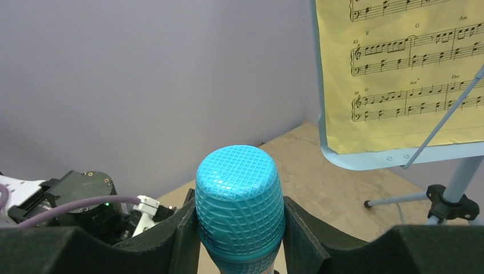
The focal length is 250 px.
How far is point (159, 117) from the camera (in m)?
0.72
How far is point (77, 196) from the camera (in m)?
0.27
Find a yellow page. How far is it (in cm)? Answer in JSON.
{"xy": [402, 45], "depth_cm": 18.3}
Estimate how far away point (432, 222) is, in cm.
34.4
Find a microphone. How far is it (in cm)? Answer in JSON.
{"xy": [239, 202], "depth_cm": 9.7}
